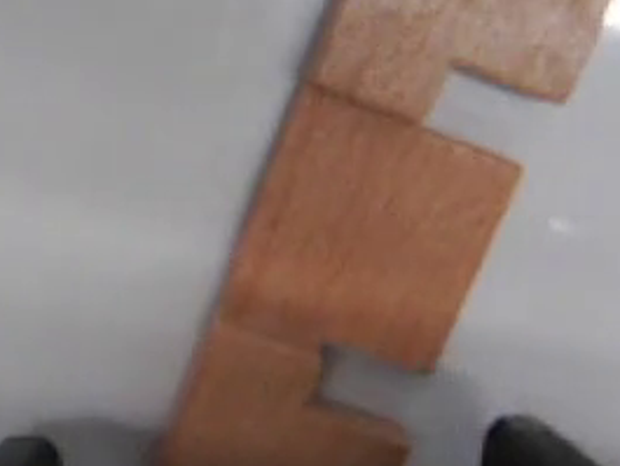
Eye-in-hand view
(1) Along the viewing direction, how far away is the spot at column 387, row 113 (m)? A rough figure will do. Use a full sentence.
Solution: The spot at column 387, row 113 has a depth from the camera of 0.12 metres.
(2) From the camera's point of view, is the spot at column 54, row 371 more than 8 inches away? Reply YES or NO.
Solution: NO
